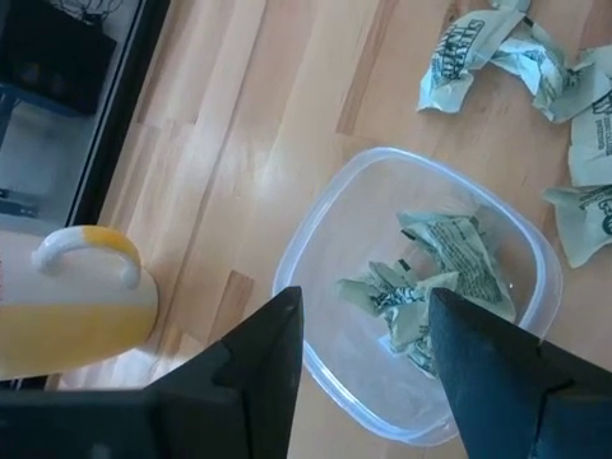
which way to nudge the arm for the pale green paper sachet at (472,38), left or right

right

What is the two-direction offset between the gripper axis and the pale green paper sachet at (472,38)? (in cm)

5.1 centimeters to the right and 7.4 centimeters up

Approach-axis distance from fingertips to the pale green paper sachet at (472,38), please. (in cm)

9.9 centimeters

